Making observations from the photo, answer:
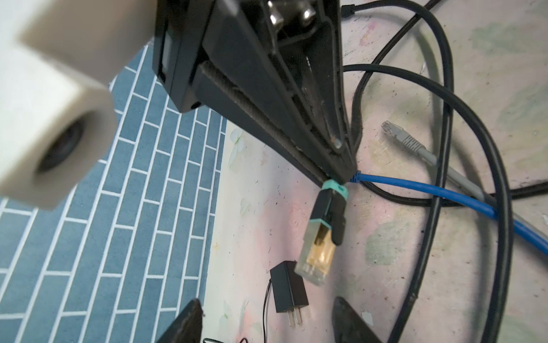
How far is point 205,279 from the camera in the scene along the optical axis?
0.516m

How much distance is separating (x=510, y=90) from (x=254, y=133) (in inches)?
7.66

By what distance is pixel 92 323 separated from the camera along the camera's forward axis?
365 millimetres

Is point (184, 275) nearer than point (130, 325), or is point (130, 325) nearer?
point (130, 325)

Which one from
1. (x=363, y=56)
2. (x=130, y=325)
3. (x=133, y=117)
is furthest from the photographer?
(x=133, y=117)

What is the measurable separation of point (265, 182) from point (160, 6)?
32.3 centimetres

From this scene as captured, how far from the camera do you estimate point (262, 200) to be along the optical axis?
385 mm

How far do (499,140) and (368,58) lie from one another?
6.62 inches

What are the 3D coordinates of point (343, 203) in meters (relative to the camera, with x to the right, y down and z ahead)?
(0.031, 0.014, 0.096)

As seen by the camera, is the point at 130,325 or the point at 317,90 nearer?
the point at 317,90

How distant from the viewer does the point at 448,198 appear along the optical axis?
154 mm

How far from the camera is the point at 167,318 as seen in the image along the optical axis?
44.0cm

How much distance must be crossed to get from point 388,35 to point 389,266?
0.795ft

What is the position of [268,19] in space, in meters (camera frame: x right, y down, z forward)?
(-0.002, -0.046, 0.071)

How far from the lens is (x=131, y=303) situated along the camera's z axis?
0.409m

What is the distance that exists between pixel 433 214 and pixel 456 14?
0.177m

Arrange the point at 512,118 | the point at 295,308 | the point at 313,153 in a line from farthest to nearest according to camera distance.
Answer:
1. the point at 295,308
2. the point at 512,118
3. the point at 313,153

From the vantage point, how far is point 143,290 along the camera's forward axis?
1.406 feet

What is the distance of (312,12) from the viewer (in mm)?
88

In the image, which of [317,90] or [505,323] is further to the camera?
[505,323]

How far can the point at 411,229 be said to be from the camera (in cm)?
18.5

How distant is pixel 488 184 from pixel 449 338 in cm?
10.5

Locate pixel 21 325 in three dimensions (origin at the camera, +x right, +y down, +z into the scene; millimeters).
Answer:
(-420, 237, 312)
